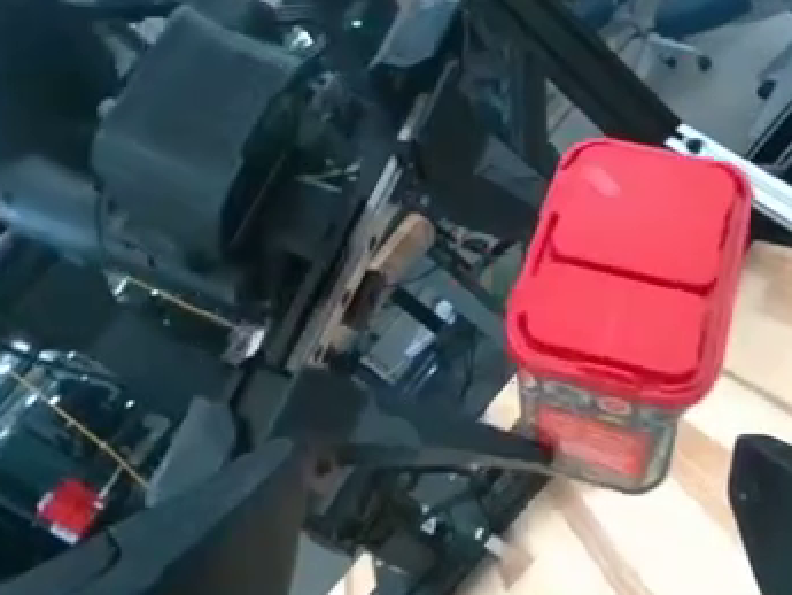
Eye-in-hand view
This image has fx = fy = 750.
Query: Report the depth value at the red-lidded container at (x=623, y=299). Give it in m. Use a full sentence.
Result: Looking through the camera, the red-lidded container at (x=623, y=299) is about 0.167 m away.
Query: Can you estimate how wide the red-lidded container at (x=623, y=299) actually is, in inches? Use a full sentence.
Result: The true width of the red-lidded container at (x=623, y=299) is 1.9 in.
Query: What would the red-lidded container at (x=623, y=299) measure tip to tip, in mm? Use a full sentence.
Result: The real-world length of the red-lidded container at (x=623, y=299) comes to approximately 93 mm.
